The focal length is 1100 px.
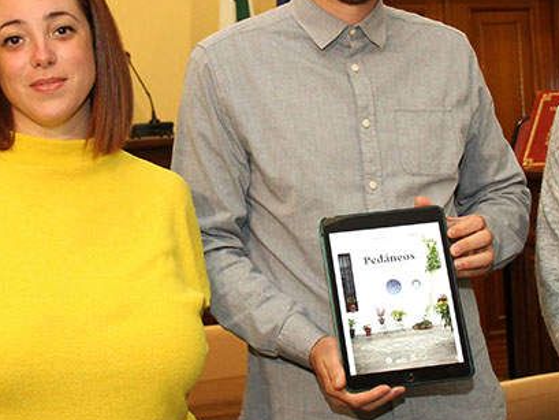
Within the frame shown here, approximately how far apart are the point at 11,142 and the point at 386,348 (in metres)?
0.58

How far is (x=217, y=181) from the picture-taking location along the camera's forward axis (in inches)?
66.5

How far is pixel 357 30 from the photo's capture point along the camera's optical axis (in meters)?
1.77

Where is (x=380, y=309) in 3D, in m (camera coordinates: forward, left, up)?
(1.53, -0.14, -0.14)

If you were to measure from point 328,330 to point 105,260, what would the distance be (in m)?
0.38

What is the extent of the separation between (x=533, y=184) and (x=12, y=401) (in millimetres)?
2924

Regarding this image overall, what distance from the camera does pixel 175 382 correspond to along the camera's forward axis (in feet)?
4.71

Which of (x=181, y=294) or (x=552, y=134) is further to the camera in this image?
(x=552, y=134)

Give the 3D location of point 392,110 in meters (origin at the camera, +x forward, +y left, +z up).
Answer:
(1.73, -0.18, 0.16)

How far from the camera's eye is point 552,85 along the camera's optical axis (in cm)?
736

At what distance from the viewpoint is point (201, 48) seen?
5.79ft

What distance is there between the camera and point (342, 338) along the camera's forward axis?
5.00ft

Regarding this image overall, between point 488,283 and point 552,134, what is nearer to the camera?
point 552,134

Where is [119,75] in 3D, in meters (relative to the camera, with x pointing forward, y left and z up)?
(1.54, 0.22, 0.19)

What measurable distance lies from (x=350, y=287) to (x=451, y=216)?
250 mm

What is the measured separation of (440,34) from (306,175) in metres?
0.37

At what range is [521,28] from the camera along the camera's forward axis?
24.1ft

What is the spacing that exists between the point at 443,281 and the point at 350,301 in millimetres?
139

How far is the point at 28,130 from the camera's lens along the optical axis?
4.97ft

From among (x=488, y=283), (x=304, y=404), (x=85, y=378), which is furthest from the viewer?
(x=488, y=283)

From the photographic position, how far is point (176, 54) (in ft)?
21.7

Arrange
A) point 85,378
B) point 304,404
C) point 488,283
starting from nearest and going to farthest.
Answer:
point 85,378 → point 304,404 → point 488,283

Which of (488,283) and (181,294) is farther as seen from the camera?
(488,283)
